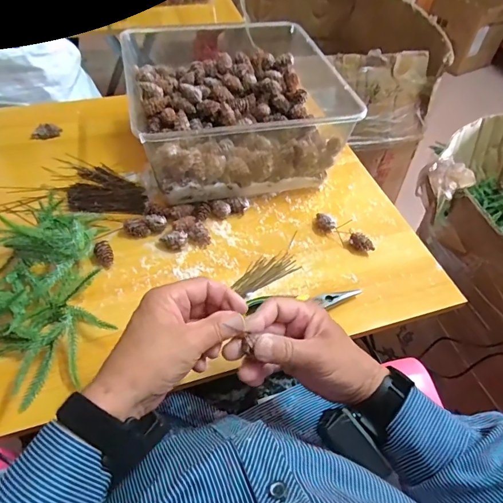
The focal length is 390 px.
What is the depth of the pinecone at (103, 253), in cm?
49.0
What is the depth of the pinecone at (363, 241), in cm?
53.6
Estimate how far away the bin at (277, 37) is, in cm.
60.4
